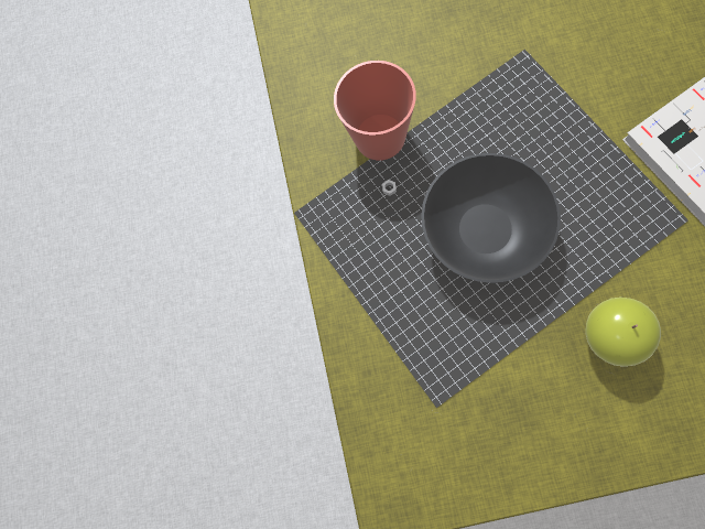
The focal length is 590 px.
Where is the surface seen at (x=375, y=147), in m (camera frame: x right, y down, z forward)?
(0.026, -0.136, 0.691)

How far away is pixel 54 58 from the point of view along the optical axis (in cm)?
164.0

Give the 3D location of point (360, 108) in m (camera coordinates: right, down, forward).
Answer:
(0.010, -0.192, 0.732)

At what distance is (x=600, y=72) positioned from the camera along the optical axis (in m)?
0.74

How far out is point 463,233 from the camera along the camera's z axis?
0.71m

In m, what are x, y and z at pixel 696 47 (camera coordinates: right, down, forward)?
(0.427, -0.268, 0.738)

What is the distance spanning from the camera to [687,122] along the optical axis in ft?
2.28

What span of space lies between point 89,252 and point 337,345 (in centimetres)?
102.3

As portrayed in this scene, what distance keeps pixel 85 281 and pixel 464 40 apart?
3.653 ft

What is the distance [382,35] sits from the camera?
790mm

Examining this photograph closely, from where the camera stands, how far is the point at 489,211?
2.329 ft

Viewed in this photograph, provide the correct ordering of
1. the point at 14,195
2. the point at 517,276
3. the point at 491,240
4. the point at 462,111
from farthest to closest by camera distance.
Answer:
1. the point at 14,195
2. the point at 462,111
3. the point at 491,240
4. the point at 517,276

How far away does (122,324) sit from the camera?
1.43 meters

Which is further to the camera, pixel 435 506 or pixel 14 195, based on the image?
pixel 14 195

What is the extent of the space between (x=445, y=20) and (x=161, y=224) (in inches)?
37.27

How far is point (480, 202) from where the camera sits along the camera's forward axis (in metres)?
0.71

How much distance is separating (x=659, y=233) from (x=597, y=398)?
0.20 meters

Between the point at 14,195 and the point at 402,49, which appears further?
the point at 14,195

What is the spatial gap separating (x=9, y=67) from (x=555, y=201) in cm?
161.0

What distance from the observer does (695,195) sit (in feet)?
2.21

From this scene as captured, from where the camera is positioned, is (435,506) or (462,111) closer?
(435,506)

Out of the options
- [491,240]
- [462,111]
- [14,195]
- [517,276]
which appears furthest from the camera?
[14,195]

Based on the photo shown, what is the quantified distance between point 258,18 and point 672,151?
1.827 feet
